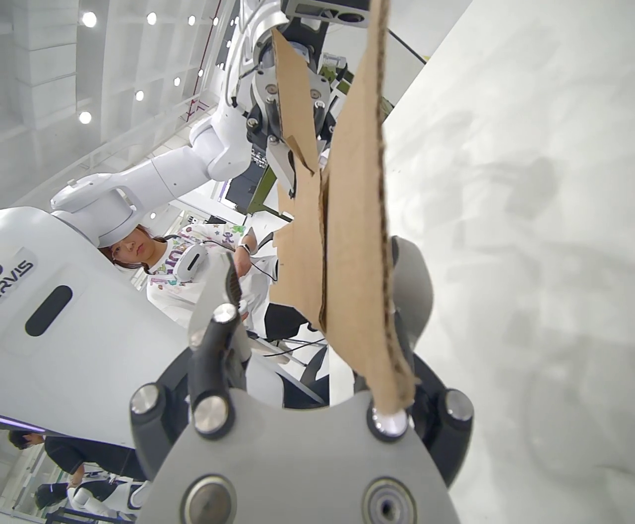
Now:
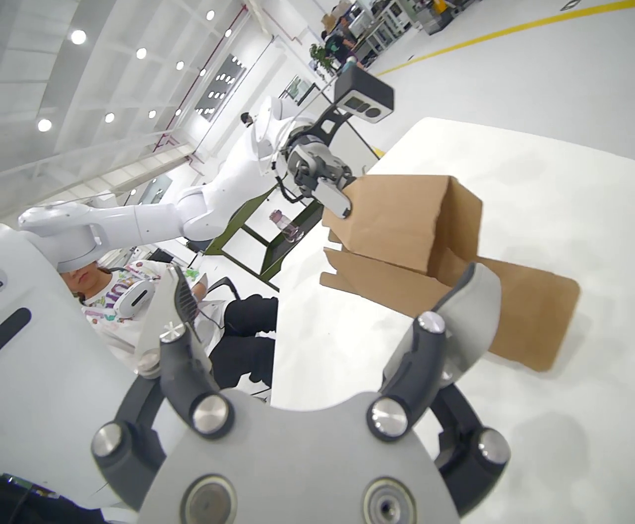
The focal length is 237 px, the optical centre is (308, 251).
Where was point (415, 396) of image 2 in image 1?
on the gripper
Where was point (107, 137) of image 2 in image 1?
[143, 116]
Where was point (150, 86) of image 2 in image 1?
[168, 52]
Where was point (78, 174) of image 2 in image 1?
[128, 159]
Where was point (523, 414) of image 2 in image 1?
out of view
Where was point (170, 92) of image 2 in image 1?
[189, 53]
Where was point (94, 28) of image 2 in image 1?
[101, 6]
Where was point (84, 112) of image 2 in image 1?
[116, 96]
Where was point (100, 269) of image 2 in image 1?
[156, 239]
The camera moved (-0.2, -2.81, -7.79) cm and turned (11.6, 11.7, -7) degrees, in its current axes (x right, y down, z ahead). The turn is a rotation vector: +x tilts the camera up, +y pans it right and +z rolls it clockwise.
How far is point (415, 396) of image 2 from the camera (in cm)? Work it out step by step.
Match in image 1: it moves with the camera, so can't triangulate
Depth by eye ≈ 6.4 cm
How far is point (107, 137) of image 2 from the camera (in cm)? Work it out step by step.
Match in image 1: (143, 116)
Lens distortion: too large to triangulate
Depth by eye ≈ 521.0 cm
